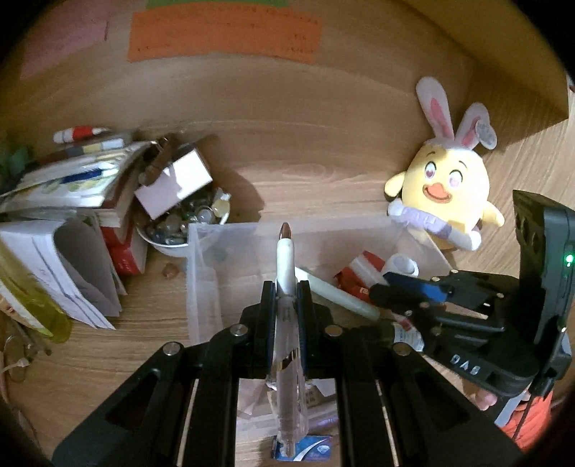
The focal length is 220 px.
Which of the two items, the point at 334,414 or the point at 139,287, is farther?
the point at 139,287

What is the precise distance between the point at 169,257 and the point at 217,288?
0.244ft

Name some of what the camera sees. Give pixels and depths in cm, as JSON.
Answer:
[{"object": "white pen", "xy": [286, 259], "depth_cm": 12.8}]

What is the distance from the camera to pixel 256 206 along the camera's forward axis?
320 millimetres

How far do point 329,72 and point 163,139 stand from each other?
7.94 inches

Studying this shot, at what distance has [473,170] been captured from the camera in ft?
0.753

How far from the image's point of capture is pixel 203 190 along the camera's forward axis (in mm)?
229

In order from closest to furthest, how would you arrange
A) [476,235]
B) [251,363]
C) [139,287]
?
[251,363], [139,287], [476,235]

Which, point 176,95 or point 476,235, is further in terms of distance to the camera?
point 476,235

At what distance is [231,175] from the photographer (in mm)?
274

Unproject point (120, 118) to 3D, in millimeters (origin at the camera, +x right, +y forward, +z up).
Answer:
(-185, 168, 127)

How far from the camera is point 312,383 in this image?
0.152 metres

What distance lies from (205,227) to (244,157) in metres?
0.126

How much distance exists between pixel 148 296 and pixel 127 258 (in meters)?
0.047

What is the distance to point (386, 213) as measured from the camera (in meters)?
0.378

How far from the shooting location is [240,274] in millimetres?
232

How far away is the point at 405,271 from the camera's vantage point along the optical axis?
20.1cm

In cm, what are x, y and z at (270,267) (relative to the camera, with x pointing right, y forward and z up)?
(-1.8, 23.9, -3.8)
